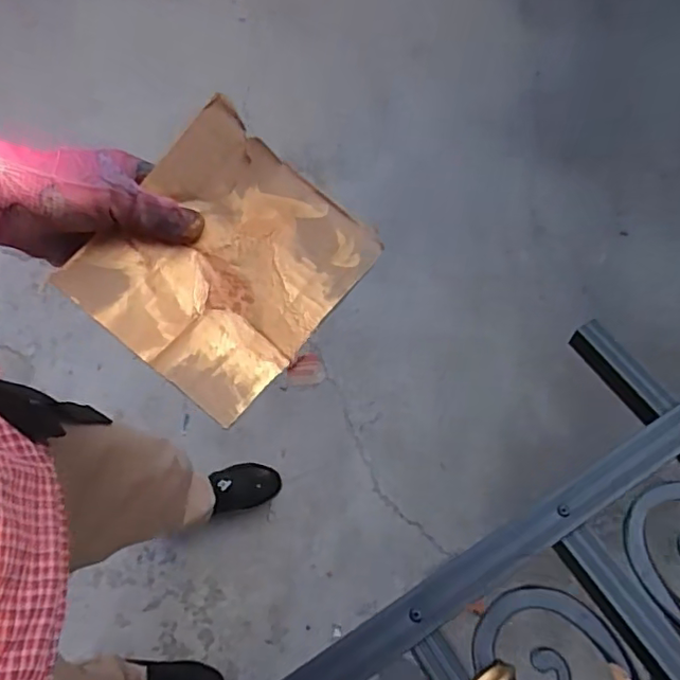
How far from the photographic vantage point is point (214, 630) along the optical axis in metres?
1.07

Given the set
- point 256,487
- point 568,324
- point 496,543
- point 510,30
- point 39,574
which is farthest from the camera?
point 510,30

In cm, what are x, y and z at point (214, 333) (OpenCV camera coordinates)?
(-7.6, -0.4, 36.7)

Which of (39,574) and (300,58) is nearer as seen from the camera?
(39,574)

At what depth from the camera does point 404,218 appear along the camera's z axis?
4.960ft

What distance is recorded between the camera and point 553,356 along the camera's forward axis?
4.391 feet

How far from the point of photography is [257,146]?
1.257ft

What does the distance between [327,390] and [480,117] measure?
3.080 ft

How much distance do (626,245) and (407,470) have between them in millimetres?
772

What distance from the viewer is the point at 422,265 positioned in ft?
4.69

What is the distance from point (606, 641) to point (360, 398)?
866mm

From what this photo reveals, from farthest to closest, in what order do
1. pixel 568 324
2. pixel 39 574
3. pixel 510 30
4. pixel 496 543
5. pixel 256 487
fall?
pixel 510 30 > pixel 568 324 > pixel 256 487 > pixel 496 543 > pixel 39 574

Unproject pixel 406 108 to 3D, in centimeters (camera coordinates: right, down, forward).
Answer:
(19.3, -67.4, 177.7)

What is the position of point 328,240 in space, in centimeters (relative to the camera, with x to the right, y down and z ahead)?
(-0.7, -6.3, 38.9)

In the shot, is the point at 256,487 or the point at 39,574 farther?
the point at 256,487

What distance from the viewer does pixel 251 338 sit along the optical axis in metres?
0.37

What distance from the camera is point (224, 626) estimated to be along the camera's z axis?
1.08 m

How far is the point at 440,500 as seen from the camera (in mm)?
1173

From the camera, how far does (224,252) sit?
0.38 meters

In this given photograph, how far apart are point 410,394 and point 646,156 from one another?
0.91 meters

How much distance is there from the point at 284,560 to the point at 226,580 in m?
0.11

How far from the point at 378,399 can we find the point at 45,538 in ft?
3.09
